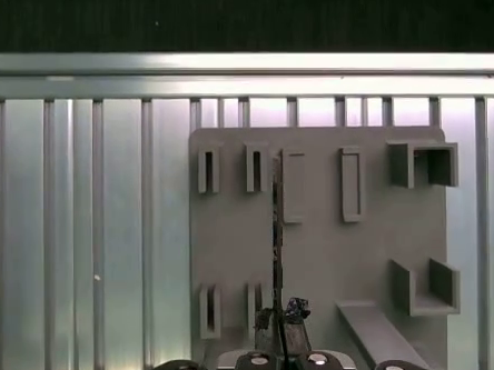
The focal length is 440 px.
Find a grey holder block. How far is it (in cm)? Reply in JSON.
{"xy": [437, 299], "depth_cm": 33.4}
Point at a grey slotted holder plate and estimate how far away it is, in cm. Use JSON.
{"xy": [364, 209], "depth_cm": 34.4}
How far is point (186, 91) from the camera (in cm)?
36.0
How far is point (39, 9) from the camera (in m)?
1.157
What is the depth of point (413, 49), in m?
1.186
